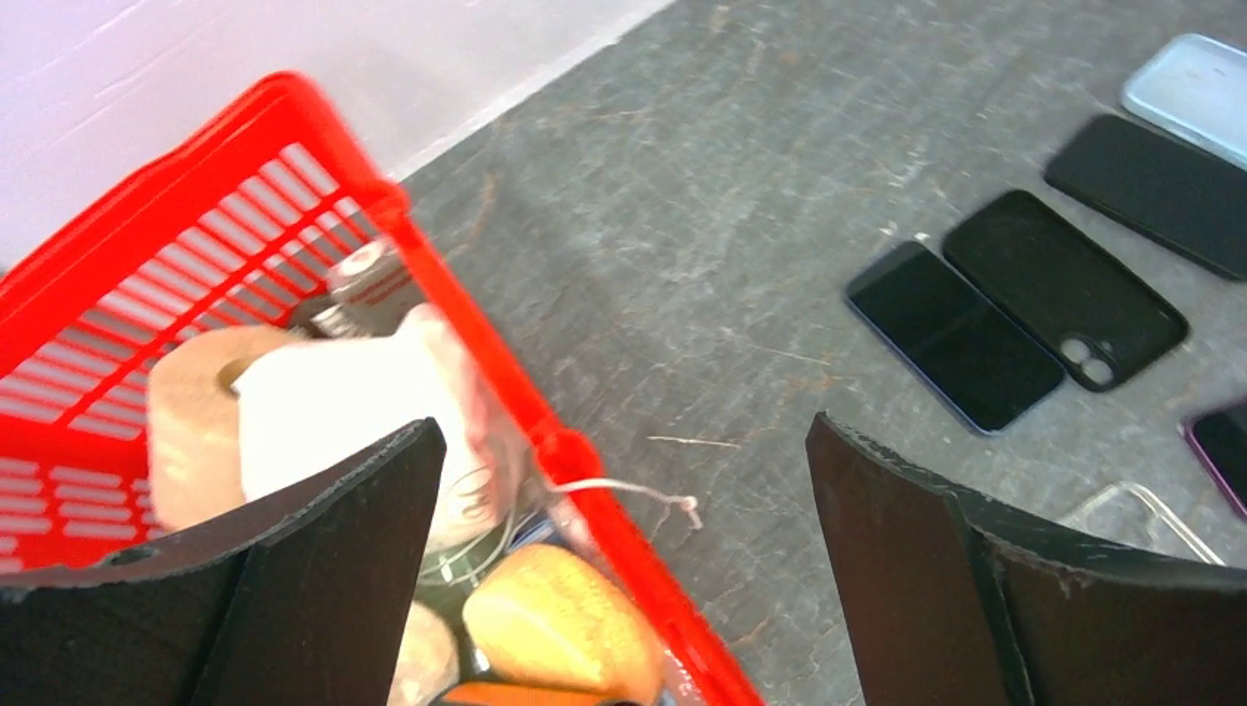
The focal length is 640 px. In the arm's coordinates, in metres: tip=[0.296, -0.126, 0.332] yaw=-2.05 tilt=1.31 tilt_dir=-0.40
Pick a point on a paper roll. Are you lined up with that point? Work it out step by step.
Paper roll: pixel (193, 403)
Spot straight below the gripper: (757, 564)
Error right in the picture ≈ -0.314 m
Error up in the picture ≈ 0.085 m
Picture right, in the arm's axes = (cos(yaw), sin(yaw)) = (cos(-2.05), sin(-2.05)) = (-0.461, -0.887)
Picture up, in the arm's axes = (-sin(yaw), cos(yaw)) = (0.887, -0.461)
Move = error right × picture right + error up × picture up = -0.314 × (-0.461, -0.887) + 0.085 × (0.887, -0.461) = (0.220, 0.239) m
New position = tip + move = (0.296, -0.126) + (0.220, 0.239) = (0.516, 0.113) m
Distance to move = √(0.220² + 0.239²) = 0.325 m
Lined up (within 0.02 m)? 0.325 ≥ 0.02, so no
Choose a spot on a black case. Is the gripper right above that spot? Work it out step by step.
Black case: pixel (1071, 294)
Spot straight below the gripper: (757, 564)
Error right in the picture ≈ 0.228 m
Error up in the picture ≈ 0.168 m
Picture right, in the arm's axes = (cos(yaw), sin(yaw)) = (cos(-2.05), sin(-2.05)) = (-0.461, -0.887)
Picture up, in the arm's axes = (-sin(yaw), cos(yaw)) = (0.887, -0.461)
Move = error right × picture right + error up × picture up = 0.228 × (-0.461, -0.887) + 0.168 × (0.887, -0.461) = (0.044, -0.280) m
New position = tip + move = (0.296, -0.126) + (0.044, -0.280) = (0.340, -0.406) m
Distance to move = √(0.044² + (-0.280)²) = 0.283 m
Lined up (within 0.02 m)? 0.283 ≥ 0.02, so no
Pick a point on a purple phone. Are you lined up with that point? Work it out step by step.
Purple phone: pixel (1213, 430)
Spot straight below the gripper: (757, 564)
Error right in the picture ≈ 0.283 m
Error up in the picture ≈ 0.069 m
Picture right, in the arm's axes = (cos(yaw), sin(yaw)) = (cos(-2.05), sin(-2.05)) = (-0.461, -0.887)
Picture up, in the arm's axes = (-sin(yaw), cos(yaw)) = (0.887, -0.461)
Move = error right × picture right + error up × picture up = 0.283 × (-0.461, -0.887) + 0.069 × (0.887, -0.461) = (-0.069, -0.283) m
New position = tip + move = (0.296, -0.126) + (-0.069, -0.283) = (0.227, -0.409) m
Distance to move = √((-0.069)² + (-0.283)²) = 0.291 m
Lined up (within 0.02 m)? 0.291 ≥ 0.02, so no
